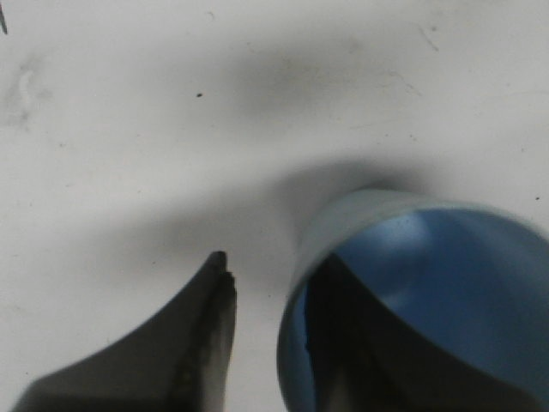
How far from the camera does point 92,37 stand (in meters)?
0.165

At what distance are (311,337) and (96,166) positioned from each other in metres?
0.111

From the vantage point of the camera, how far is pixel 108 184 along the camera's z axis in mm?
174

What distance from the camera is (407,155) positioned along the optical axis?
0.174 m

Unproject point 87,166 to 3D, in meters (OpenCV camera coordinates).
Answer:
(-0.076, -0.008, 0.172)

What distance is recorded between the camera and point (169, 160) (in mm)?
173

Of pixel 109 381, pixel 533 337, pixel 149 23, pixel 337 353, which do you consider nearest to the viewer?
pixel 109 381

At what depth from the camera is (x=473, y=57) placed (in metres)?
0.168

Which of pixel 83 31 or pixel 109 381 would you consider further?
pixel 83 31

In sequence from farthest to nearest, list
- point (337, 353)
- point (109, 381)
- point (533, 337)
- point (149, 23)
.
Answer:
1. point (149, 23)
2. point (533, 337)
3. point (337, 353)
4. point (109, 381)

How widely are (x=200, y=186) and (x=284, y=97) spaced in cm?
5.0

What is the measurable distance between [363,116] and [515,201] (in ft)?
0.241

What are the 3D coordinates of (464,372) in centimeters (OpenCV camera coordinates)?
(3.1, 3.0, 6.9)

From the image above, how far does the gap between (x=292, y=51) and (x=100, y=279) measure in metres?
0.123

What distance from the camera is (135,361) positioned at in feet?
0.222

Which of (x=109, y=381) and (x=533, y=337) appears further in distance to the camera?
(x=533, y=337)

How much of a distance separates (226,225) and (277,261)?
0.027 m

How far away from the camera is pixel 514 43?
16.8cm

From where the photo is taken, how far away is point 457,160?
17.4 centimetres

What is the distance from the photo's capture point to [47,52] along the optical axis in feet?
0.545

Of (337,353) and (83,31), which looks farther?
(83,31)

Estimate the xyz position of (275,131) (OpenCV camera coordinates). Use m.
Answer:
(0.000, -0.023, 0.172)

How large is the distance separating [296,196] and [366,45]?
0.218ft
